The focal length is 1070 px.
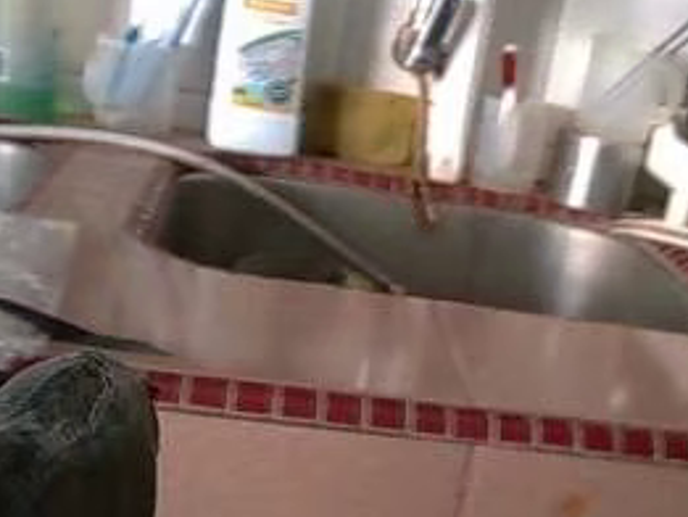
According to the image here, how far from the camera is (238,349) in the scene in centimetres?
49.8

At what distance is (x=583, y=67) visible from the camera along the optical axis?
0.967 meters

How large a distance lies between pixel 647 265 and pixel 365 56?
327 millimetres

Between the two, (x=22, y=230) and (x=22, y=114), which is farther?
(x=22, y=114)

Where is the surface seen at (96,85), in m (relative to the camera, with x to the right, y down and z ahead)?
(-0.212, -0.147, 0.921)

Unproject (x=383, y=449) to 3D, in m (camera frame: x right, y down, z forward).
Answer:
(0.017, 0.085, 0.460)

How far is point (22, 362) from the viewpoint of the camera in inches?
17.31

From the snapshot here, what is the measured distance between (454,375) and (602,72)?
503 millimetres

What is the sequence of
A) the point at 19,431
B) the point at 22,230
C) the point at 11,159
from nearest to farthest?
the point at 19,431 < the point at 22,230 < the point at 11,159

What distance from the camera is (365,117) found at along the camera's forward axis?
0.974 metres

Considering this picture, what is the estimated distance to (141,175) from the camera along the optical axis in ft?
2.644

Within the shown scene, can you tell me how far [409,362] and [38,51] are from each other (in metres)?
0.545

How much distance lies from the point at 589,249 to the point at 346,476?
0.503 m

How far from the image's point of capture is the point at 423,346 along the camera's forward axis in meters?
0.539

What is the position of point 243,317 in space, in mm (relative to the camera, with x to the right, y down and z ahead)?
(-52, 31, 541)

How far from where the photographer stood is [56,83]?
3.084ft

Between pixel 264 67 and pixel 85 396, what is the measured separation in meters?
0.838

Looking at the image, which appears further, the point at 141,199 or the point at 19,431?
the point at 141,199

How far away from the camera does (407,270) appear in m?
0.939

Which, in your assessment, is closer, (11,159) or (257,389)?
(257,389)

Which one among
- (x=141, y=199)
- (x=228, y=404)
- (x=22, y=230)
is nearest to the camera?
(x=228, y=404)

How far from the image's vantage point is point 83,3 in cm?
94.6

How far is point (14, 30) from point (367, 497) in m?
0.604
